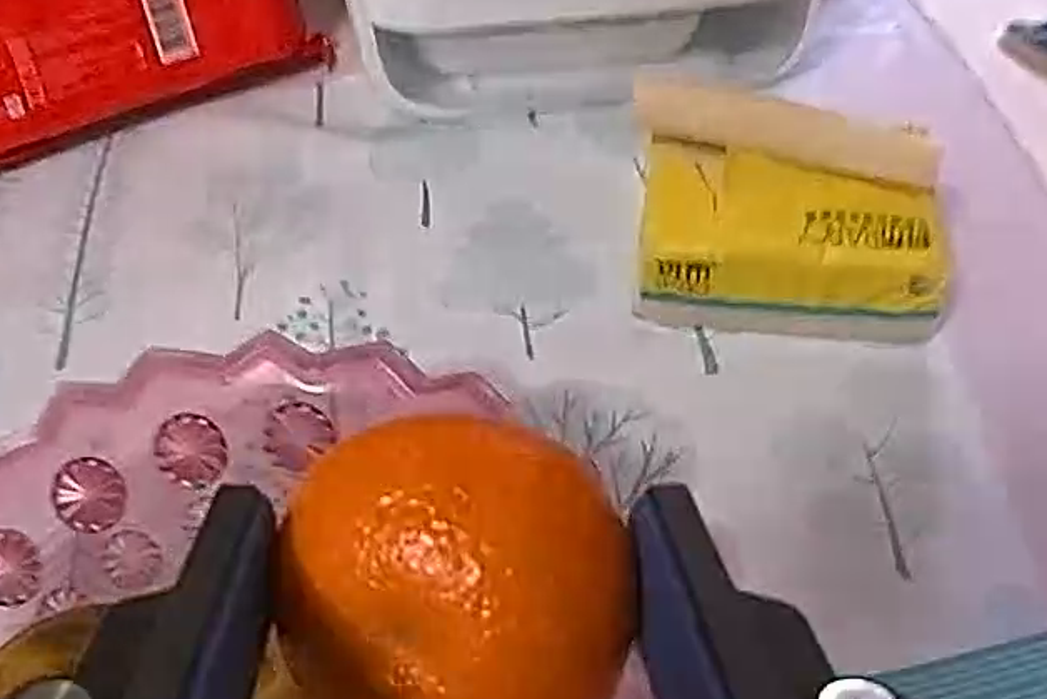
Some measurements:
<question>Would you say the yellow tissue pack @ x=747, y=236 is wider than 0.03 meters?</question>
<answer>Yes</answer>
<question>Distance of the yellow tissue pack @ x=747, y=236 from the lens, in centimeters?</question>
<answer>Roughly 40.8 centimeters</answer>
